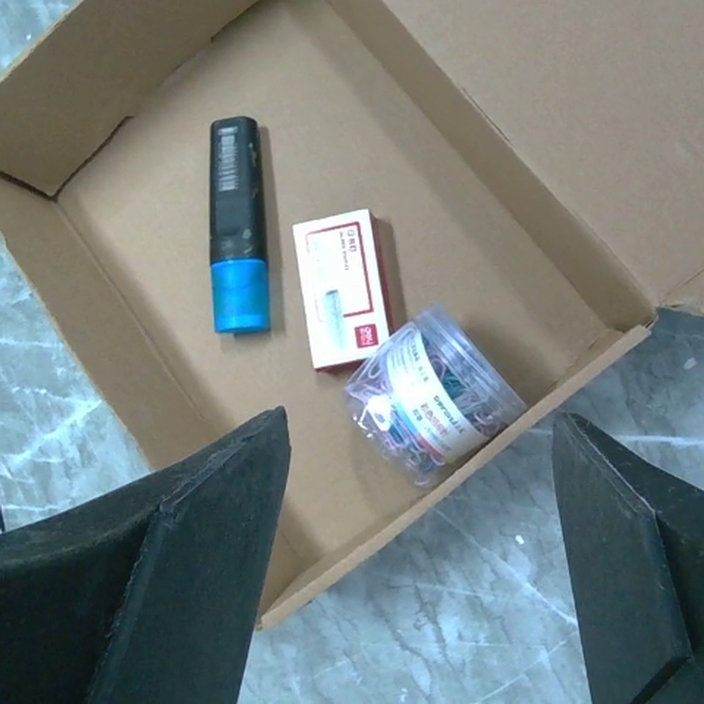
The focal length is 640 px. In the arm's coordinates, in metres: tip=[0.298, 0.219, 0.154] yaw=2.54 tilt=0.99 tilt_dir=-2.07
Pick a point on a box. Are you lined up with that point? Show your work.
Box: at (332, 241)
Where the gripper would land if lowered vertically: (470, 426)
Error right in the picture ≈ -0.069 m
Error up in the picture ≈ 0.084 m
Picture right, in the arm's axes = (cos(yaw), sin(yaw)) = (cos(2.54), sin(2.54)) = (-0.824, 0.566)
Picture up, in the arm's axes = (-sin(yaw), cos(yaw)) = (-0.566, -0.824)
Move = error right · picture right + error up · picture up = -0.069 · (-0.824, 0.566) + 0.084 · (-0.566, -0.824) = (0.009, -0.108) m
Goal = tip + move = (0.298, 0.219) + (0.009, -0.108) = (0.307, 0.111) m
Length of the move = √(0.009² + (-0.108)²) = 0.108 m
Lined up (within 0.02 m)? 0.108 ≥ 0.02, so no
